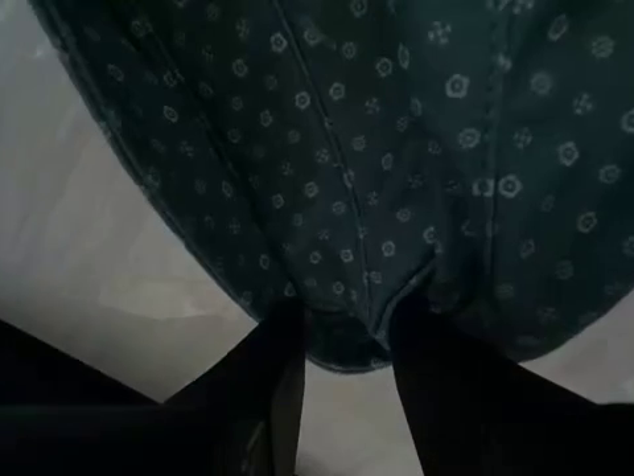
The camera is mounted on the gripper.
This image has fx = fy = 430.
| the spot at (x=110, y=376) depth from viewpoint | 0.177 meters |
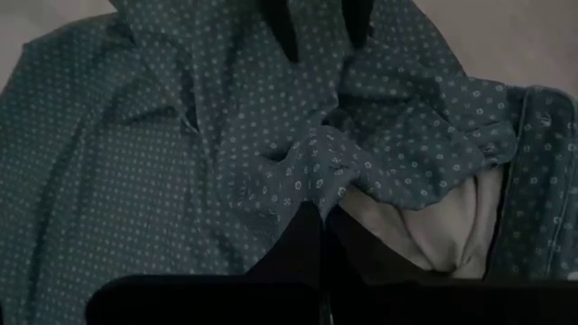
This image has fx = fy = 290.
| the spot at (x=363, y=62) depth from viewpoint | 0.201 meters |
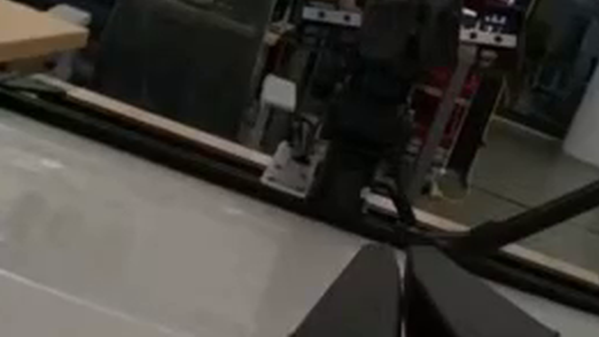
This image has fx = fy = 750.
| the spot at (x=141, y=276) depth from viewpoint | 0.534 meters |
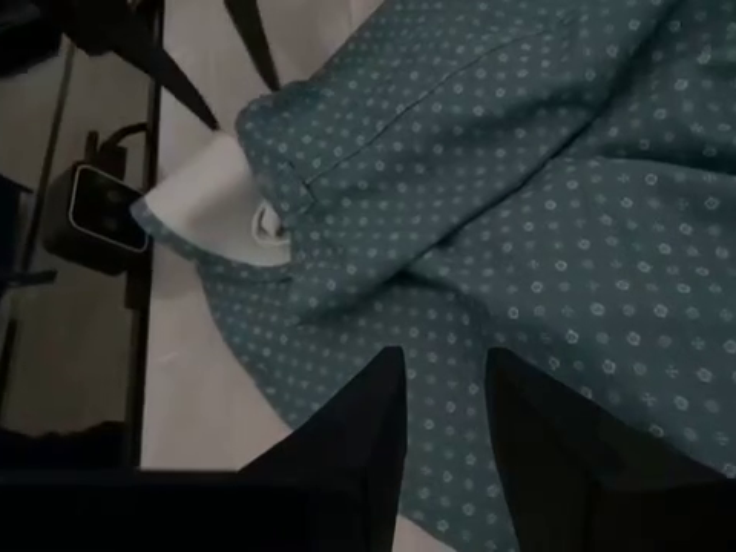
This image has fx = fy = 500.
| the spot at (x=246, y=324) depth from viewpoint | 0.225 meters |
